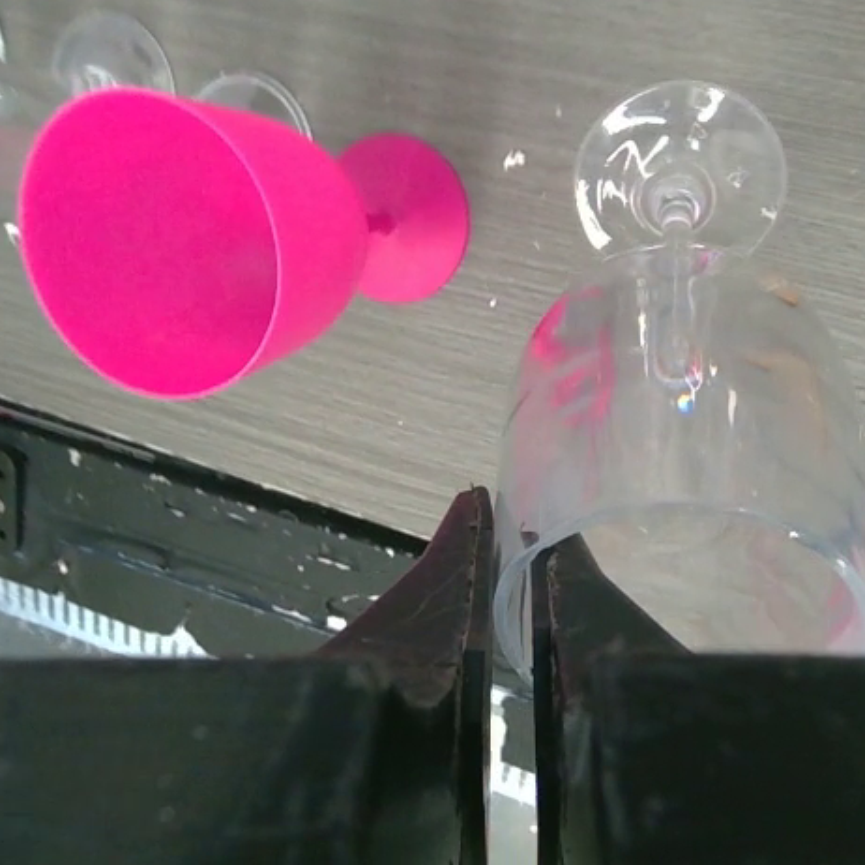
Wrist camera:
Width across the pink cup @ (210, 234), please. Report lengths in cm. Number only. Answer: 7.7
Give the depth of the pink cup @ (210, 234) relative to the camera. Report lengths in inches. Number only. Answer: 10.9
